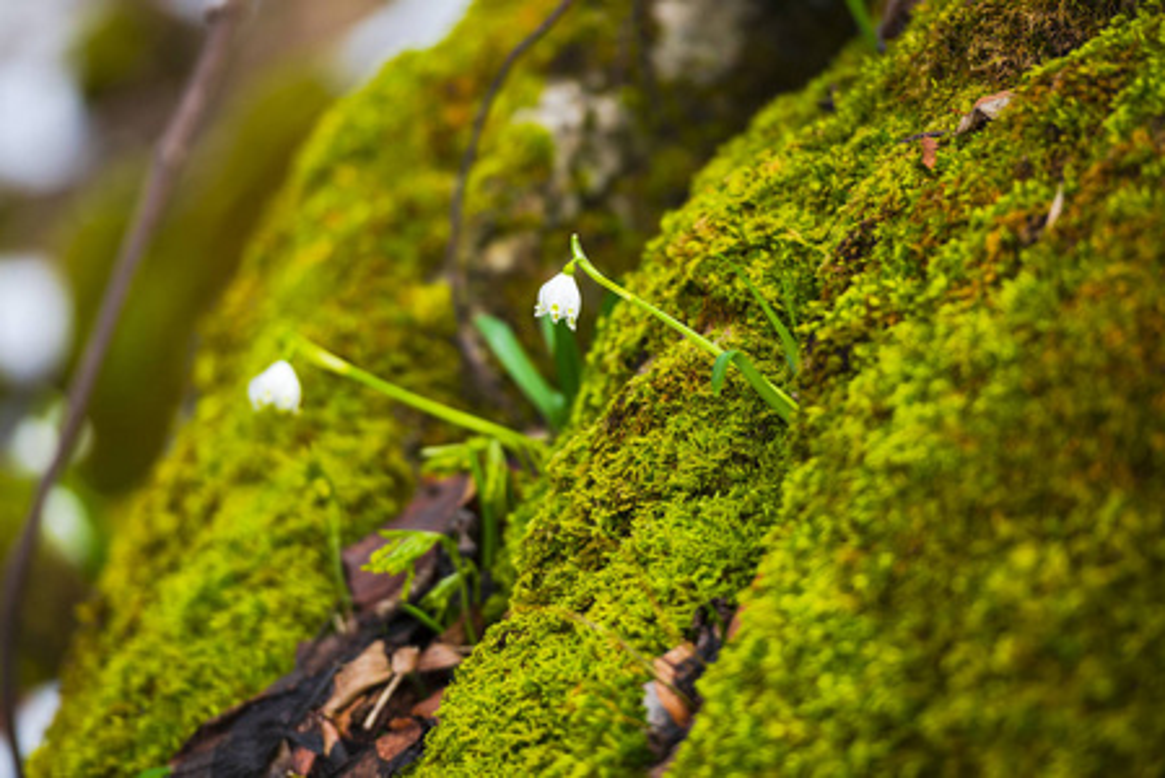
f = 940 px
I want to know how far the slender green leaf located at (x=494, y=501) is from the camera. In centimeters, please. 44.8 centimeters.
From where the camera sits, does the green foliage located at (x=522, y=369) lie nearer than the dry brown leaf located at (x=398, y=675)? No.
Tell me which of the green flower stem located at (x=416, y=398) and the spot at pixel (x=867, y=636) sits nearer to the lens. The spot at pixel (x=867, y=636).
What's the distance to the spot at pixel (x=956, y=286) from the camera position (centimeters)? 30.2 centimeters.
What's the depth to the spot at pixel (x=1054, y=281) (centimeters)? 27.7 centimeters.
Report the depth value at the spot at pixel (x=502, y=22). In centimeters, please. 63.9 centimeters.
